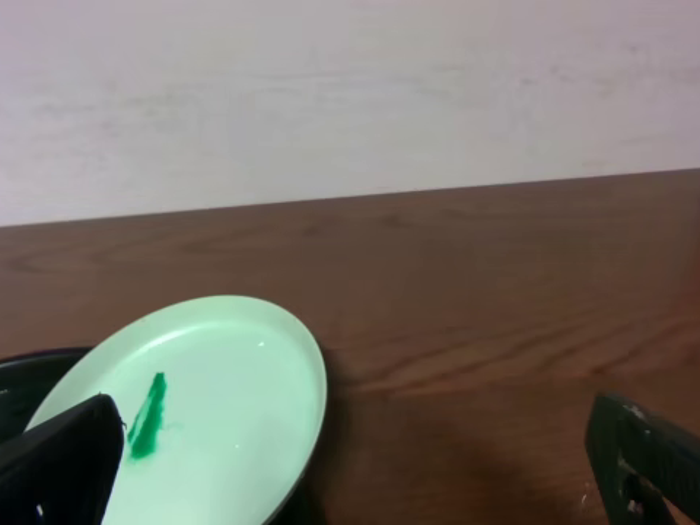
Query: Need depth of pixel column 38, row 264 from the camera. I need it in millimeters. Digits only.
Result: 502
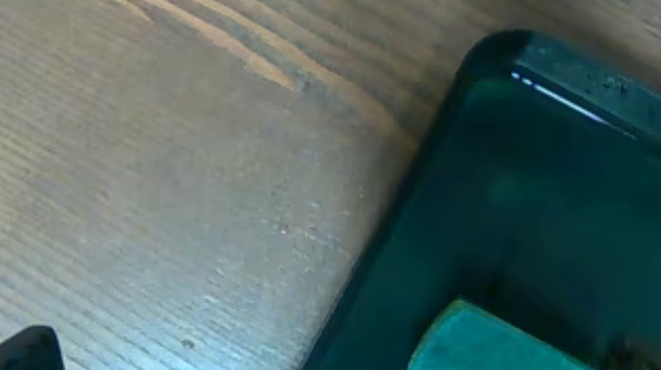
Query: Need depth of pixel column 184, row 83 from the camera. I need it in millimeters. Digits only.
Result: 310
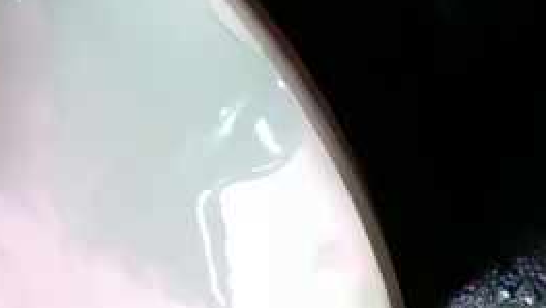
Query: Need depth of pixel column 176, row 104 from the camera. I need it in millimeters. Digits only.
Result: 104
